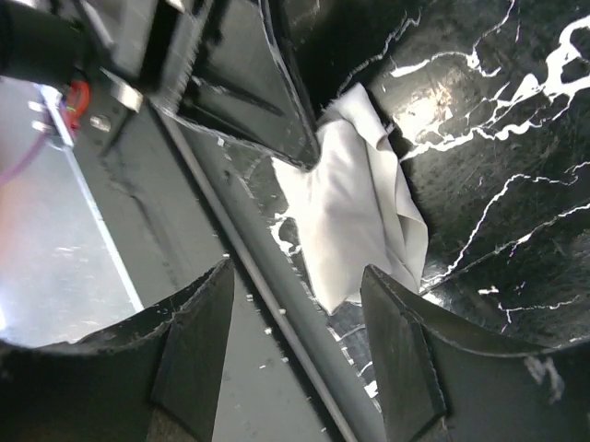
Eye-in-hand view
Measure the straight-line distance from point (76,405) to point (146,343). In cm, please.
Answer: 1.9
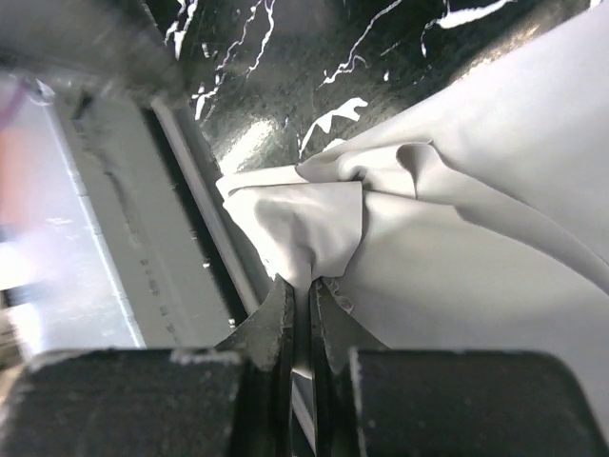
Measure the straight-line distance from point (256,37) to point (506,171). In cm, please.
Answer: 11.5
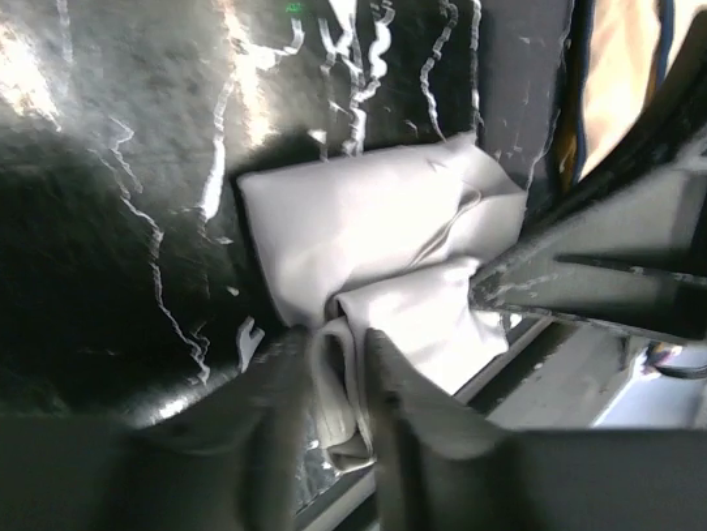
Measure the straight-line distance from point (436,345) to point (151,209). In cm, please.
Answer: 10.9
